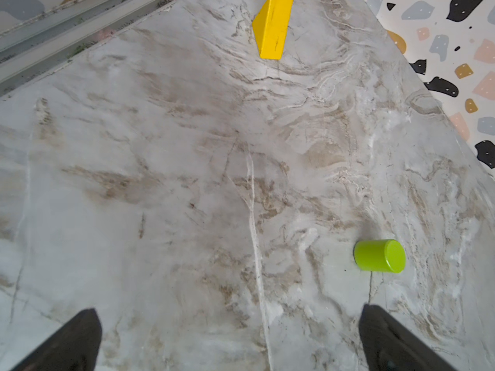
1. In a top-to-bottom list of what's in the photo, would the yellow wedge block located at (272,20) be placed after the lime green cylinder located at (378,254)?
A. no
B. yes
A.
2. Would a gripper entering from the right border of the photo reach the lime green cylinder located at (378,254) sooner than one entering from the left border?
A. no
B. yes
B.
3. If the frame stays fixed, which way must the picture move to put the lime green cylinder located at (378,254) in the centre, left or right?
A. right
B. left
B.
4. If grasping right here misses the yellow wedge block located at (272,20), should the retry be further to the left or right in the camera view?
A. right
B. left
A.
